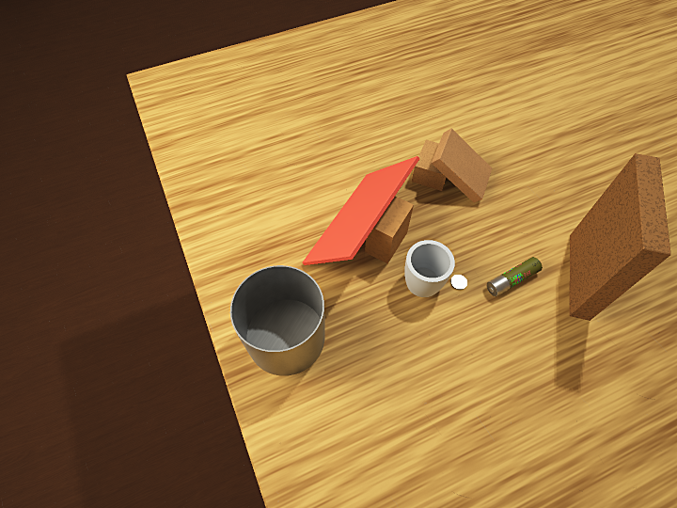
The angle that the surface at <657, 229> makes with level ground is 0°.
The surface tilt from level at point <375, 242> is 90°.
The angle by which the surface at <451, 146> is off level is 36°.
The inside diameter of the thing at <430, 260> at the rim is 1.6 inches.
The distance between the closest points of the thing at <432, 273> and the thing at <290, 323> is 3.9 inches.
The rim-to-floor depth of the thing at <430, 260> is 1.8 inches.
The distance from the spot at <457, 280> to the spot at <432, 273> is 1.2 inches.
